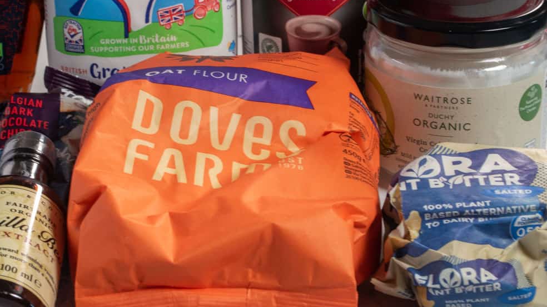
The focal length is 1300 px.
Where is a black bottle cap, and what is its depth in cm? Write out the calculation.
Position in the image: (29, 149)
Opposite edges: (3, 149), (55, 149)
Size in pixels = 55 - 3 = 52 px
Real size ≈ 2.4 cm
Depth = focal length * real size / size in pixels = 1300 * 2.4 / 52 = 60.0 cm
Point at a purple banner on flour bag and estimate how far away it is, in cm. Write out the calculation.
Position in the image: (228, 82)
Opposite edges: (112, 76), (314, 84)
Size in pixels = sqrt((314 - 112)^2 + (84 - 76)^2) = 202 px
Real size ≈ 9.6 cm
Depth = focal length * real size / size in pixels = 1300 * 9.6 / 202 = 61.8 cm
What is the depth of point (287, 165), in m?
0.575
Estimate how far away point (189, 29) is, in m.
0.715
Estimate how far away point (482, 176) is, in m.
0.567
